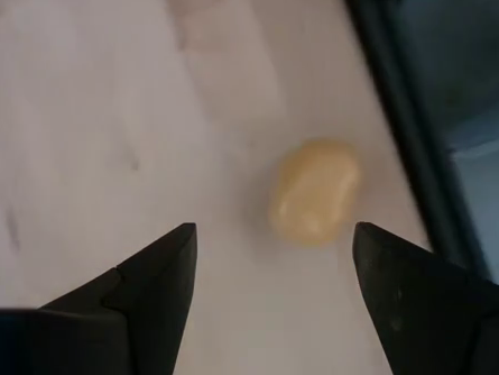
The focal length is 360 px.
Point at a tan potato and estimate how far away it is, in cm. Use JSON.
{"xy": [317, 180], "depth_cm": 15.7}
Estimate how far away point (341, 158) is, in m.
0.157
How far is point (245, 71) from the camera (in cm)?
19.2
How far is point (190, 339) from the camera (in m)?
0.191
